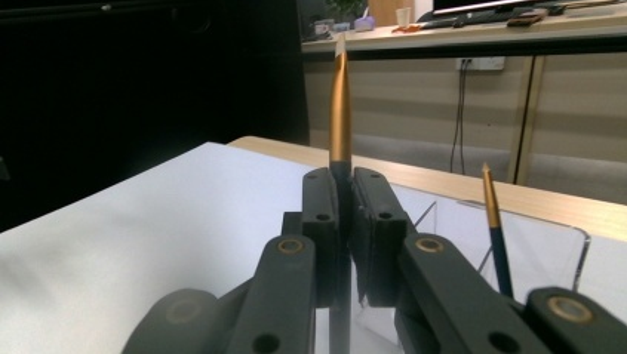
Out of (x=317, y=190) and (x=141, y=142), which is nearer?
(x=317, y=190)

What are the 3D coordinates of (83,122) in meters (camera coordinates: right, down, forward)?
(-0.815, -0.195, 1.135)

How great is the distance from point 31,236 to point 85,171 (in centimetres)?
80.2

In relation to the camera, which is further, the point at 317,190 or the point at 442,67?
the point at 442,67

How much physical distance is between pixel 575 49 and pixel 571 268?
913 millimetres

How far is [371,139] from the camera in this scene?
5.946 feet

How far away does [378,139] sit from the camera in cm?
177.9

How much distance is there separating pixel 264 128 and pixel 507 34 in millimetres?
1152

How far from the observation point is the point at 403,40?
1284 millimetres

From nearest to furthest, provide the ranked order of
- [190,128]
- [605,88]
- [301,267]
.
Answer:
[301,267] → [605,88] → [190,128]

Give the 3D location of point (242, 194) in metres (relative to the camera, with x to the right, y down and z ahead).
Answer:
(-0.106, 0.026, 0.480)

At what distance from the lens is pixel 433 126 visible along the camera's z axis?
1.542 meters

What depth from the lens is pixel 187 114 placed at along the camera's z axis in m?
1.490

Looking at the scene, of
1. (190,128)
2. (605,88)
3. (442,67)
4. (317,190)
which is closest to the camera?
(317,190)

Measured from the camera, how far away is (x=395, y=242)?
0.077 metres

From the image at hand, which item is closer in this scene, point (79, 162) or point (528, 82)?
point (79, 162)

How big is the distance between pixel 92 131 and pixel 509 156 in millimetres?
1670

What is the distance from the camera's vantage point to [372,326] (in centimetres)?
24.7

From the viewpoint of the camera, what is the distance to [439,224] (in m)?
0.232

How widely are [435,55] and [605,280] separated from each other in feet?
3.033

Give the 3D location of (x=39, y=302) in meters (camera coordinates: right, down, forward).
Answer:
(-0.287, 0.132, 0.335)

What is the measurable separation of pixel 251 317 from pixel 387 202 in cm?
4.7

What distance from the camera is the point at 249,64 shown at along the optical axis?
1.587m
